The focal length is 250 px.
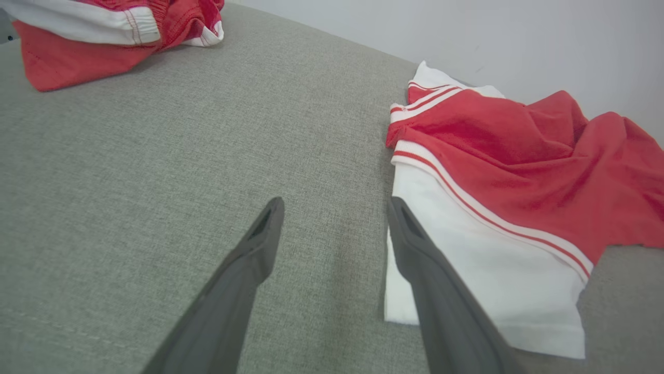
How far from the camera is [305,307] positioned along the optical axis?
5.37 inches

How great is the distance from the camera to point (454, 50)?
54.0 centimetres

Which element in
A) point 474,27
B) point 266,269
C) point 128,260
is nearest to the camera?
point 266,269

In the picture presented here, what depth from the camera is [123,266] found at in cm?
12.7

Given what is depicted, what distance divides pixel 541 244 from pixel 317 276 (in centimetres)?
15.4

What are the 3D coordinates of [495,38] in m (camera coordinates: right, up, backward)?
(0.347, 0.338, -0.512)

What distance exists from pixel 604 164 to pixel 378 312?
0.235 meters

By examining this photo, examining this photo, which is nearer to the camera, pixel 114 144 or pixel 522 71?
pixel 114 144

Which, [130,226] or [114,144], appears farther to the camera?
[114,144]

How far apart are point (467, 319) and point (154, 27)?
26.1 cm

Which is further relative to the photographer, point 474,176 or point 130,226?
point 474,176

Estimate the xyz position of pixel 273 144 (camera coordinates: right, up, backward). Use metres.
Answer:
(-0.043, 0.039, -0.185)

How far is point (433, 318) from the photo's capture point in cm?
6.8

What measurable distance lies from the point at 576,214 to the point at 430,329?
0.198 metres

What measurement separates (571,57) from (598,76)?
0.280ft

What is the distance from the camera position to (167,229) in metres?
0.139

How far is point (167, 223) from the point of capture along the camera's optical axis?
141 mm

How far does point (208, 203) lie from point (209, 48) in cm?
18.5

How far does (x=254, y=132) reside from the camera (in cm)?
18.7

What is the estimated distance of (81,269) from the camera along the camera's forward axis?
0.122 m

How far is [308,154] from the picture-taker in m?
0.187

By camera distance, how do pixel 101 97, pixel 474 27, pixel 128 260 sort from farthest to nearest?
1. pixel 474 27
2. pixel 101 97
3. pixel 128 260

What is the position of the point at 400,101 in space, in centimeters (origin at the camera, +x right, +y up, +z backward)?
(7.2, 10.1, -26.1)
